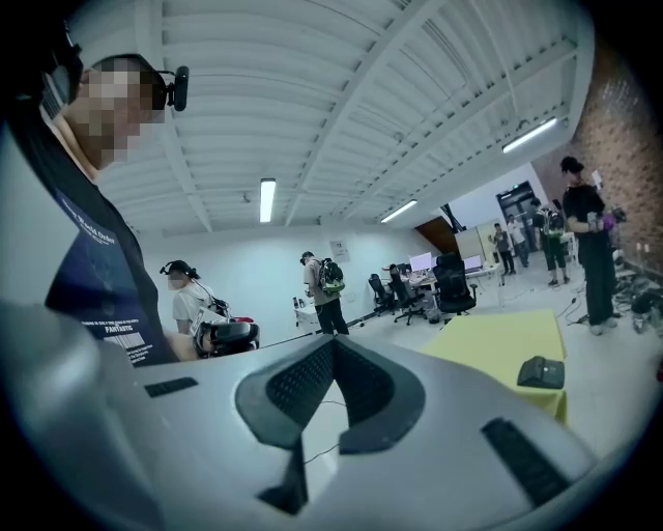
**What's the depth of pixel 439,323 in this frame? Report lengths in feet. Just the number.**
7.7

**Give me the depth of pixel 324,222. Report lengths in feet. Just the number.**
13.4

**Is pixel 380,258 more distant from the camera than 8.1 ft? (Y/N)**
Y

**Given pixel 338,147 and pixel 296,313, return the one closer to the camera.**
pixel 338,147

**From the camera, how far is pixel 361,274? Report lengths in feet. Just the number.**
13.7

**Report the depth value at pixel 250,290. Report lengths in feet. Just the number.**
9.9

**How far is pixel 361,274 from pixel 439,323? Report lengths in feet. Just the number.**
7.5

